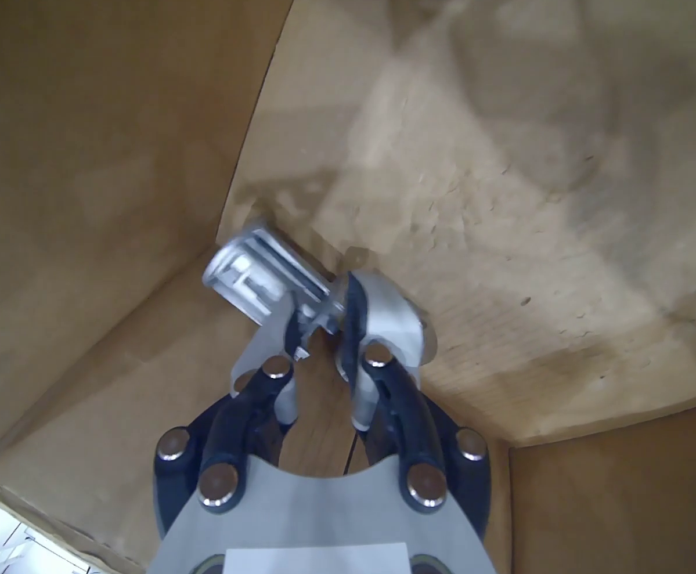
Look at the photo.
Operator: How far away does the box at x=87, y=119 sit from the point where this was shot? No need to be exact.
Robot: about 6 centimetres
Operator: Need depth of the spot at pixel x=598, y=414 from the camera. No need to be exact.
Robot: about 18 centimetres
Operator: For this image, is the spot at pixel x=258, y=199 less than 7 centimetres away from the camera? True or false?
Robot: false
Operator: For this image, is the camera closer to the spot at pixel x=147, y=296 or not, when compared with the spot at pixel x=237, y=97? True or false?
Robot: false
